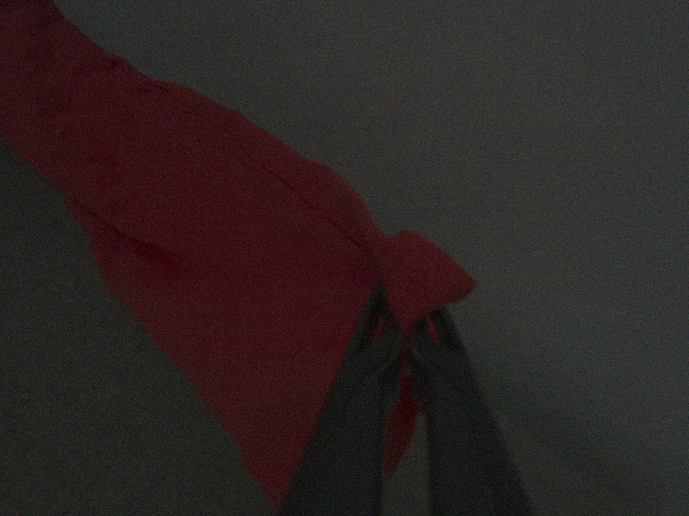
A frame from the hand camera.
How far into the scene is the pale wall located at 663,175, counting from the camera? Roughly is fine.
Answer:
The z-distance from the camera to the pale wall located at 663,175 is 22cm.
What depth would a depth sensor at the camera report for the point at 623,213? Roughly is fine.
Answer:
The point at 623,213 appears at a camera distance of 25cm.
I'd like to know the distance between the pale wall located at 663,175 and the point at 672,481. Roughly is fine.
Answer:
Measured in 3D, the distance from the pale wall located at 663,175 to the point at 672,481 is 32cm.
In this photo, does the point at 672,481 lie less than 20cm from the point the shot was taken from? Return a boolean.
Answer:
false
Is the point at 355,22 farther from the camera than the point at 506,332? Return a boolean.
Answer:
false
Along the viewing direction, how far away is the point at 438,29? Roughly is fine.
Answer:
In camera coordinates, the point at 438,29 has a depth of 25cm.
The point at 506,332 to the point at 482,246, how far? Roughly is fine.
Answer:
The estimated distance from the point at 482,246 to the point at 506,332 is 9cm.
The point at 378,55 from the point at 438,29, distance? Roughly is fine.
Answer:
Between the point at 378,55 and the point at 438,29, the distance is 5cm.
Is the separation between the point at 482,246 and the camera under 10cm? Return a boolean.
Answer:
false
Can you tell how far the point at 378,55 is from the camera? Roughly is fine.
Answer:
The camera sees the point at 378,55 at a depth of 29cm.
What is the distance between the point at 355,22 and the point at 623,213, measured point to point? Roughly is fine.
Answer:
Measured in 3D, the distance from the point at 355,22 to the point at 623,213 is 22cm.
